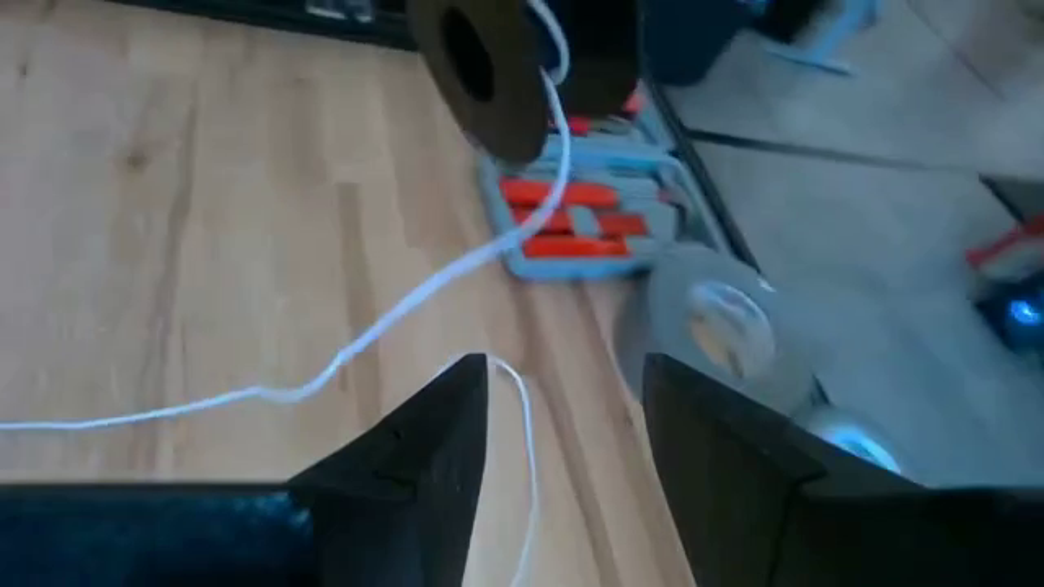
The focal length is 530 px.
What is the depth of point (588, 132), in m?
0.474
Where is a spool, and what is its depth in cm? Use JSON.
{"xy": [702, 315], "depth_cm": 40.0}
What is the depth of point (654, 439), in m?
0.098
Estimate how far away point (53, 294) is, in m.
0.272
